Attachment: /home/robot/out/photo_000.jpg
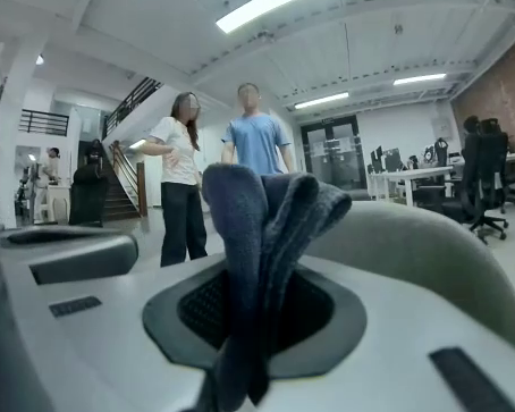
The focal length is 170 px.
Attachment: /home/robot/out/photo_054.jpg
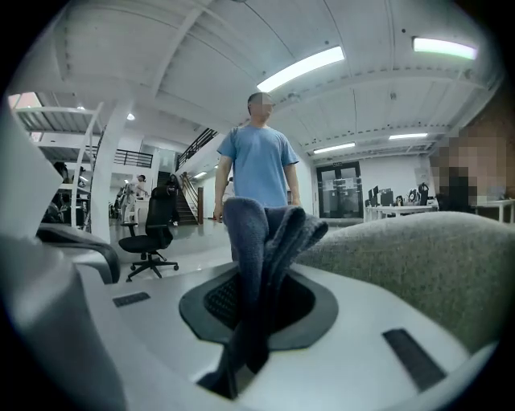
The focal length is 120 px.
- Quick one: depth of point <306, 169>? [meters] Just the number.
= 3.85
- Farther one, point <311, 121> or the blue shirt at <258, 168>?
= point <311, 121>
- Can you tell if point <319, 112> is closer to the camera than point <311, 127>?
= Yes.
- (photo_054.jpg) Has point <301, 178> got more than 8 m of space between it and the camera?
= No.
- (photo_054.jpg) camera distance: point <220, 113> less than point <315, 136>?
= Yes.
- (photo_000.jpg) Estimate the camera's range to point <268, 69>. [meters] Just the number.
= 2.48
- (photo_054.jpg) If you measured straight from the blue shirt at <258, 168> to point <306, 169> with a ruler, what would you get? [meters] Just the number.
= 3.57
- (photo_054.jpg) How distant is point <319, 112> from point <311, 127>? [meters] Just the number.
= 0.56
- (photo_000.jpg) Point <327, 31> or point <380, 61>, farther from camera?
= point <380, 61>
